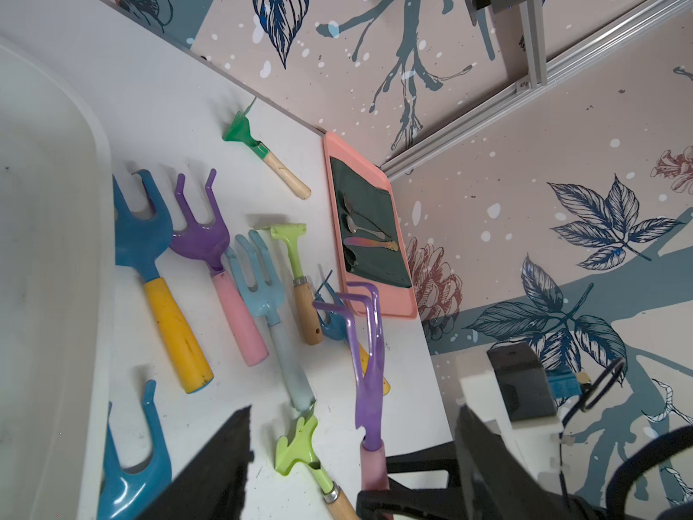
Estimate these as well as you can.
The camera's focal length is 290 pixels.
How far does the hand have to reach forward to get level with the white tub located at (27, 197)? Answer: 15.5 centimeters
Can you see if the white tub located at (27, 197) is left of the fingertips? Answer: yes
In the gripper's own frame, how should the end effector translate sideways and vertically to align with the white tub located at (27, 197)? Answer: 25.0 centimeters left, then 2.3 centimeters up
